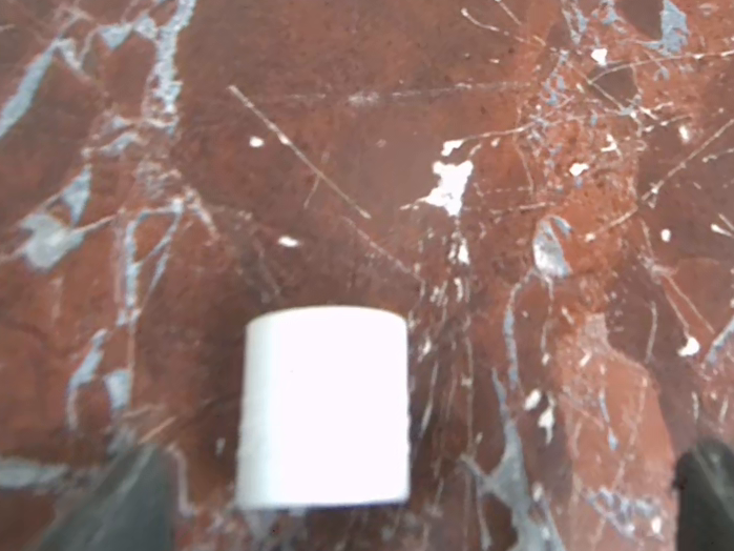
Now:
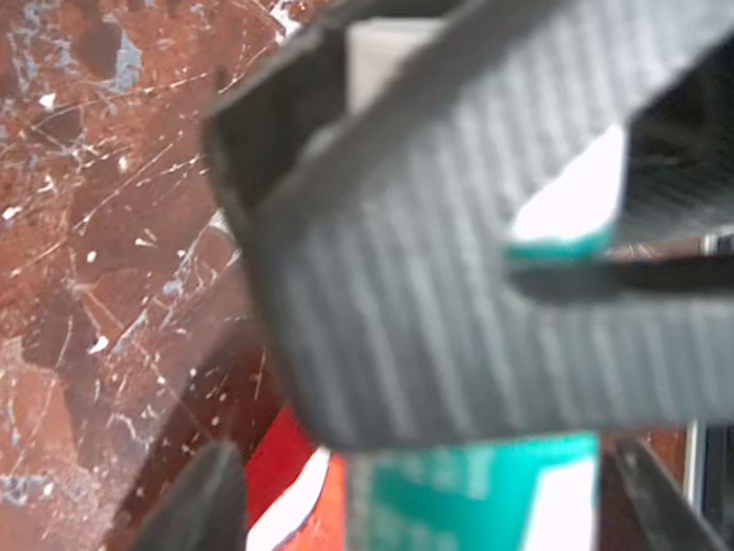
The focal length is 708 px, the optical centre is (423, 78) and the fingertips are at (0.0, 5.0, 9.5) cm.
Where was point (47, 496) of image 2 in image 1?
[657, 535]
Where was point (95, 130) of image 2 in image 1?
[650, 93]
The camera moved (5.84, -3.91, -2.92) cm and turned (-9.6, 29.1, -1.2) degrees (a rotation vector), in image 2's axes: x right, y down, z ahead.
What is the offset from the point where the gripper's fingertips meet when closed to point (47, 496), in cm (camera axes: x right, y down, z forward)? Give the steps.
Same point in image 1: (657, 535)
Lens distortion: small
Corrected for the turn = (657, 535) rotated by (9.6, -29.1, 1.2) degrees = (276, 371)
Disparity in x = 276 - 47 = 229 px
Pixels from centre = 276 - 423 = -147 px
Depth = (focal length * move right - pixels from centre * move ahead) / disparity = (708 * 5.84 - (-147) * (-2.92)) / 229 = (4134.72 - 429.24) / 229 = 3705.48 / 229 = 16.2 cm
Right of the camera ~ -8.6 cm
Down from the camera ~ 9.0 cm
Offset = (right, down, depth) - fingertips = (-8.6, 9.0, 16.2) - (0.0, 5.0, 9.5) = (-8.6, 4.0, 6.7) cm
Would closing now pinch that exact spot? no
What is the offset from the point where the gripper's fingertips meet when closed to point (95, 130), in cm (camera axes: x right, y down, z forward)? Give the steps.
Same point in image 1: (650, 93)
Lens distortion: small
Corrected for the turn = (650, 93) rotated by (9.6, -29.1, 1.2) degrees = (282, -27)
Disparity in x = 282 - 95 = 187 px
Pixels from centre = 282 - 423 = -141 px
Depth = (focal length * move right - pixels from centre * move ahead) / disparity = (708 * 5.84 - (-141) * (-2.92)) / 187 = (4134.72 - 411.72) / 187 = 3723 / 187 = 19.9 cm
Right of the camera = (x - centre x) * depth / focal length = (95 - 423) * 19.9 / 708 = -9.2 cm
Down from the camera = (y - centre y) * depth / focal length = (130 - 78) * 19.9 / 708 = 1.5 cm
Offset = (right, down, depth) - fingertips = (-9.2, 1.5, 19.9) - (0.0, 5.0, 9.5) = (-9.2, -3.5, 10.4) cm
Would closing now pinch that exact spot? no
